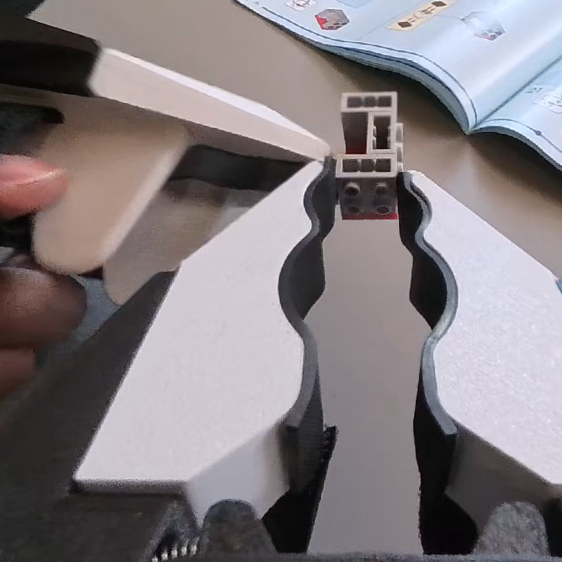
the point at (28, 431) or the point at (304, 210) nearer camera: the point at (28, 431)
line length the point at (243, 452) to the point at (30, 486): 0.024 m
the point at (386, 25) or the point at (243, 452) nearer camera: the point at (243, 452)
